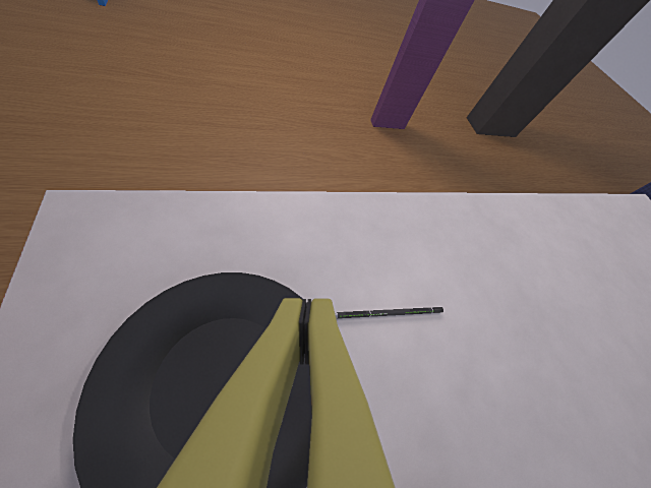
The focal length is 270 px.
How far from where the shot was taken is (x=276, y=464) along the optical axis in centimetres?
21.8

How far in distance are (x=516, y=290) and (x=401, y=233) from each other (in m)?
0.177

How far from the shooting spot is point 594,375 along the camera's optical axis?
0.335 metres

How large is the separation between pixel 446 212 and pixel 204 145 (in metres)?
1.337

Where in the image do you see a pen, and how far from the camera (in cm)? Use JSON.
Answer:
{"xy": [389, 312], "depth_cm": 30.9}

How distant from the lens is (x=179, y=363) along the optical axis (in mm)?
243

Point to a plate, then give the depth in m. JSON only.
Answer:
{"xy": [181, 382], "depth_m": 0.237}

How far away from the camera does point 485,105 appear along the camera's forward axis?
1.931 m

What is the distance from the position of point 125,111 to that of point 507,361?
1830 mm

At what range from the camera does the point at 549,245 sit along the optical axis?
437mm

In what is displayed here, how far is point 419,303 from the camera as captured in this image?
0.332 metres

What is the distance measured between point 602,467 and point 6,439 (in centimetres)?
54.1

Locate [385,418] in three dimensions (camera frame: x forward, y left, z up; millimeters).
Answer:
(261, -58, -169)

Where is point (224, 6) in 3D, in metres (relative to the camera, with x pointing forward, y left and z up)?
(2.150, 0.807, 1.895)

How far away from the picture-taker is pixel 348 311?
302 mm

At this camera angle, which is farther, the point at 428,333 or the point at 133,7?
the point at 133,7

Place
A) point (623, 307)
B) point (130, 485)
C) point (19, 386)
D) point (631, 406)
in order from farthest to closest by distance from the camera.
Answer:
point (623, 307)
point (631, 406)
point (19, 386)
point (130, 485)

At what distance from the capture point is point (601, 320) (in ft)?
1.252

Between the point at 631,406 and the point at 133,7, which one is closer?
the point at 631,406
